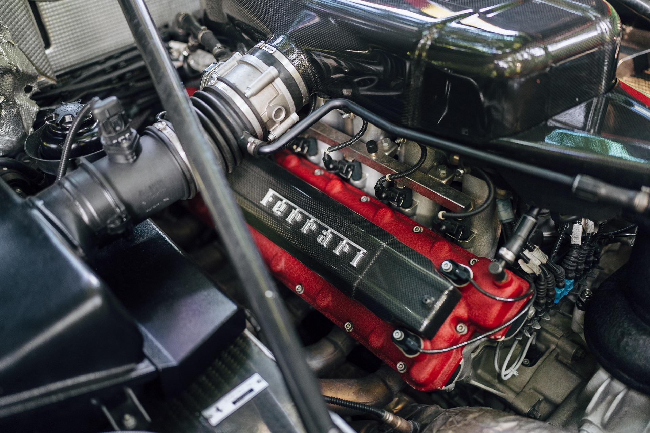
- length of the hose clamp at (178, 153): 107 millimeters
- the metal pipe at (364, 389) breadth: 42 millimeters
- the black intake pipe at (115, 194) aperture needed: 95 millimeters
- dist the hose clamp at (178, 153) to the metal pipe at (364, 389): 434 millimeters
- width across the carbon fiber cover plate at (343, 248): 104 millimeters
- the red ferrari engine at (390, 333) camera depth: 1015 millimeters
